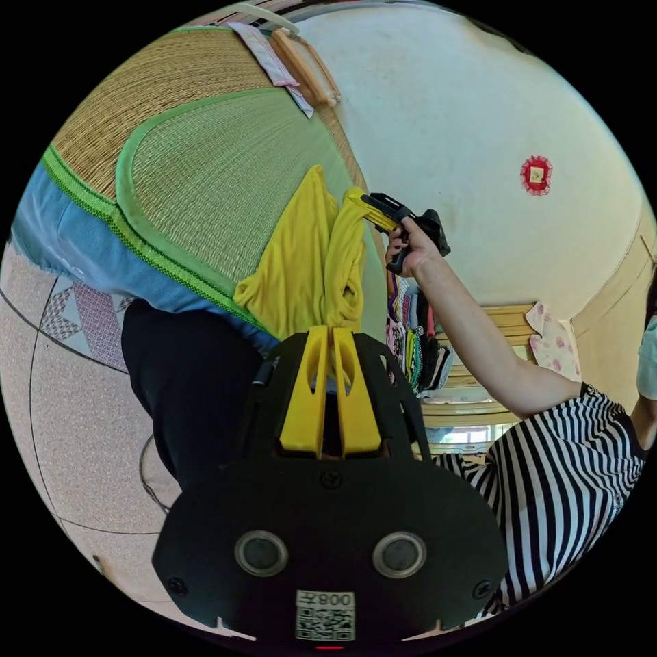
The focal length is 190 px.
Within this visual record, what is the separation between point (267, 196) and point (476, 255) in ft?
5.74

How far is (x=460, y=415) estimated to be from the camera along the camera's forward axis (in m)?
1.59

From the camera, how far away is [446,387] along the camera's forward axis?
5.755 ft

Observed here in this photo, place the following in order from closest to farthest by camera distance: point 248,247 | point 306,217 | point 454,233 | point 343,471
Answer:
point 343,471
point 248,247
point 306,217
point 454,233

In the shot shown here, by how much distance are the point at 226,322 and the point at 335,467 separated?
0.714ft

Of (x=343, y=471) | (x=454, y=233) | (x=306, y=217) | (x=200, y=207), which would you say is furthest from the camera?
(x=454, y=233)

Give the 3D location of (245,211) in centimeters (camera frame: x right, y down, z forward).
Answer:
(-11.5, -16.5, 21.3)

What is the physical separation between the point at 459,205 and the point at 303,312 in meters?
1.37

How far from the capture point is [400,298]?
137.0cm

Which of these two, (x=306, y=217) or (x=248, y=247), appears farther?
(x=306, y=217)

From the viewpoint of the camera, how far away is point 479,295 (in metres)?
1.74

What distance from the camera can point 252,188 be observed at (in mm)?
223

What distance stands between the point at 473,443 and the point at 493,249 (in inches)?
69.67

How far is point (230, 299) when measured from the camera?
19.5 cm

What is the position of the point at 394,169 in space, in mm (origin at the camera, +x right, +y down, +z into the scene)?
(375, -961, 844)

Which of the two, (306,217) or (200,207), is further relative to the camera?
(306,217)

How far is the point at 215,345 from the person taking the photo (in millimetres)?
199

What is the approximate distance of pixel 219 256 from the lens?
0.590 feet

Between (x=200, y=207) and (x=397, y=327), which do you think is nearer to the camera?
(x=200, y=207)

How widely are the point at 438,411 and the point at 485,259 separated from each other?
4.969 ft

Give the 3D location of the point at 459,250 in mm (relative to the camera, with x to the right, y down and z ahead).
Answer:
(1066, -690, 1293)

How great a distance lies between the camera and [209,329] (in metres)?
0.20

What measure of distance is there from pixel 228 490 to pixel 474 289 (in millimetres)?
2311
